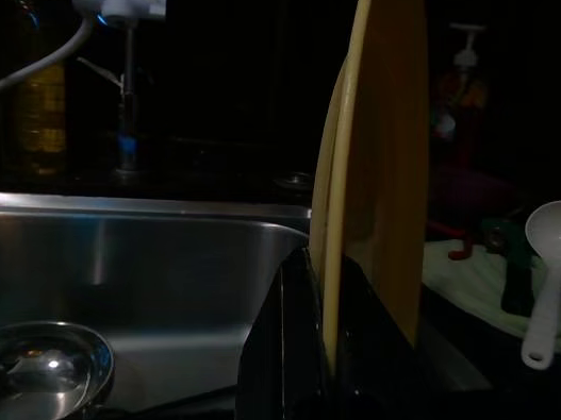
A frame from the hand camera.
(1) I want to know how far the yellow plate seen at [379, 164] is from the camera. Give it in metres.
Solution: 0.18 metres
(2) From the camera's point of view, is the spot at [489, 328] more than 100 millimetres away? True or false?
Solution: true
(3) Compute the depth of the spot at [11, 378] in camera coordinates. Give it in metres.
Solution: 0.47 metres
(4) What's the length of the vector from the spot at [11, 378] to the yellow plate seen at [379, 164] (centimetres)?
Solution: 49 centimetres
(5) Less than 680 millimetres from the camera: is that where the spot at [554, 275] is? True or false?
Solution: true
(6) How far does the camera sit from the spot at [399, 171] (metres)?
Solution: 0.19 metres
